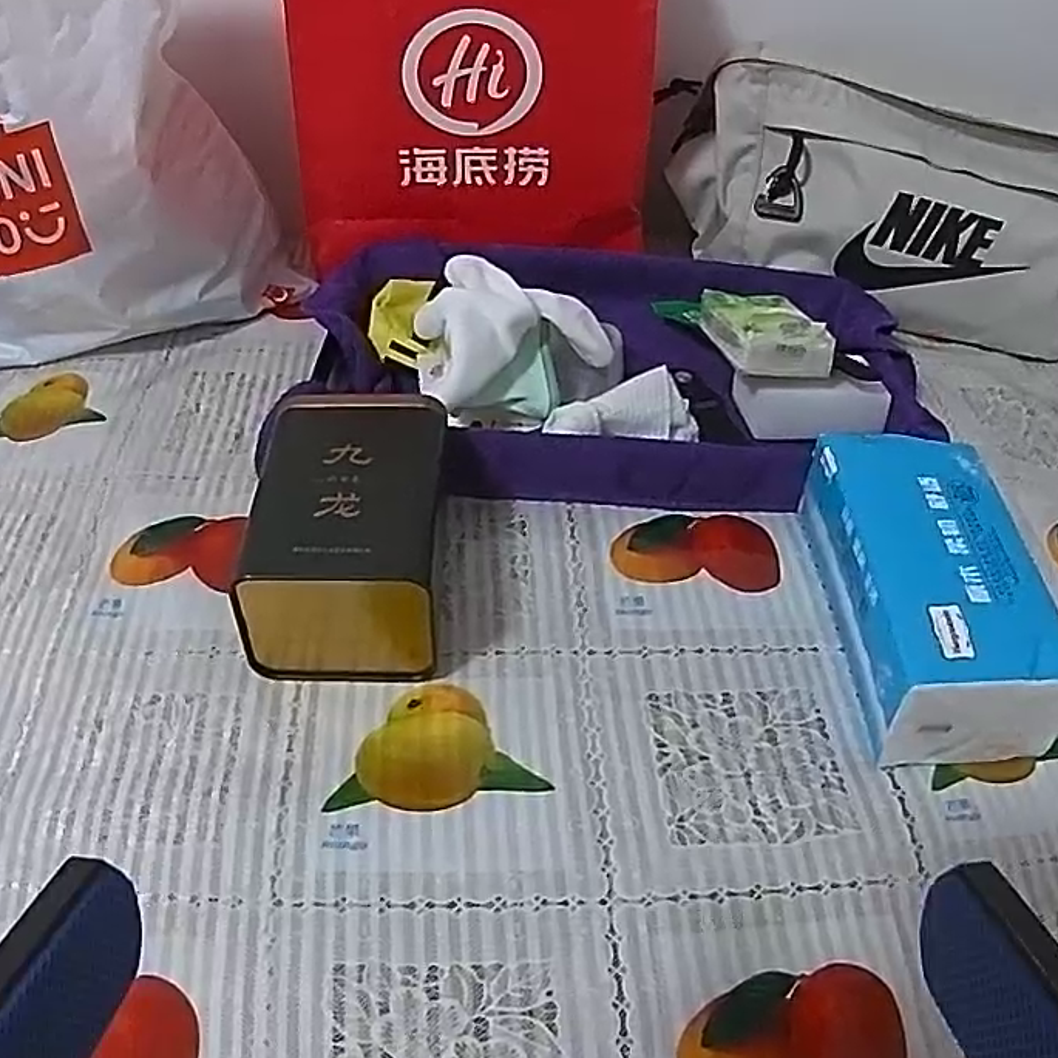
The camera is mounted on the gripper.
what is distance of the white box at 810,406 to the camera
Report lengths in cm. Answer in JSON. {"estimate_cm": 50.1}
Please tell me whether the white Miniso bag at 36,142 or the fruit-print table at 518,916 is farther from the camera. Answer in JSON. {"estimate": "white Miniso bag"}
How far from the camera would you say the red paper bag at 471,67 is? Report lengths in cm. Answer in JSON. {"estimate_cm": 51.1}
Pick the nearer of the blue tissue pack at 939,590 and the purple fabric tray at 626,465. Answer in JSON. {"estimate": "blue tissue pack"}
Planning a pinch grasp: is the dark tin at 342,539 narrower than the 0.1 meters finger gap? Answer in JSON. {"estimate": true}
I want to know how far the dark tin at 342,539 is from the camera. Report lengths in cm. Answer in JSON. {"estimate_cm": 36.5}
